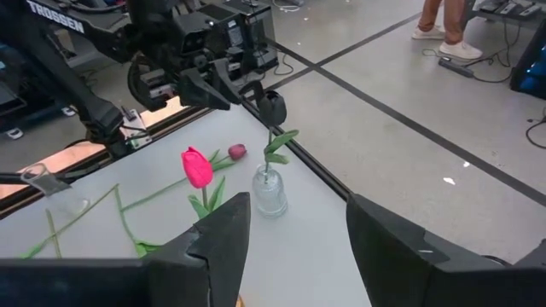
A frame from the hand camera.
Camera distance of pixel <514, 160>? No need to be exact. I'd estimate 5 feet.
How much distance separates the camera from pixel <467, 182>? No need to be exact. About 5 feet.
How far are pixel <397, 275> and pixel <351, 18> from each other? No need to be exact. My estimate is 11 feet.
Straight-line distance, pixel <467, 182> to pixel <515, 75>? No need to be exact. My estimate is 3 feet.
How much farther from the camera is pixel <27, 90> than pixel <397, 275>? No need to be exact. By about 7 feet.
